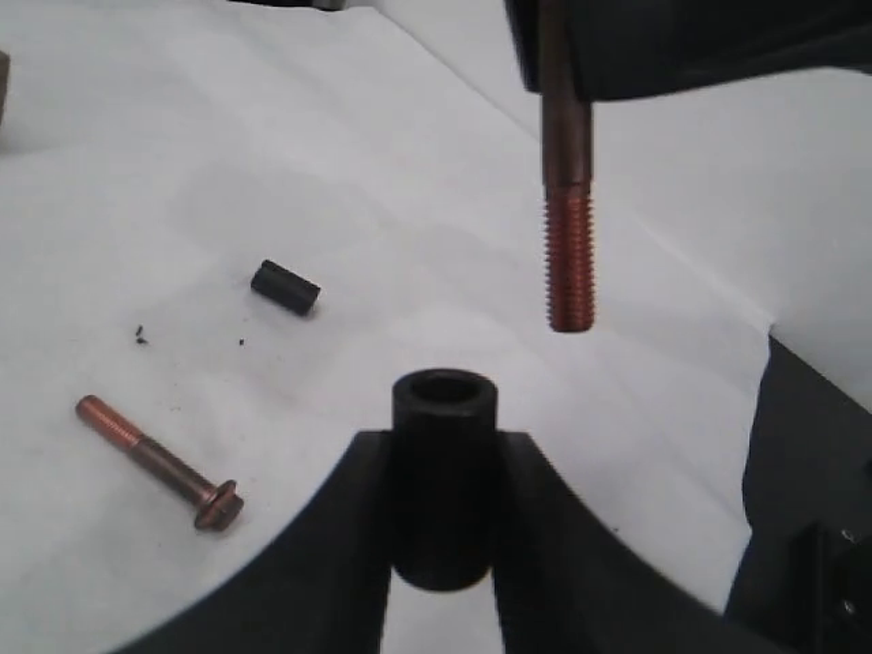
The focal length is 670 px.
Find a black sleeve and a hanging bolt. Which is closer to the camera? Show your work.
Black sleeve: at (446, 451), depth ≈ 10.2 cm
Hanging bolt: at (568, 232), depth ≈ 15.9 cm
Depths: 10.2 < 15.9
Closer: black sleeve
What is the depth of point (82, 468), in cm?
24.0
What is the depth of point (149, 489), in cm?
24.6
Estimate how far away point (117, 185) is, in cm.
35.9
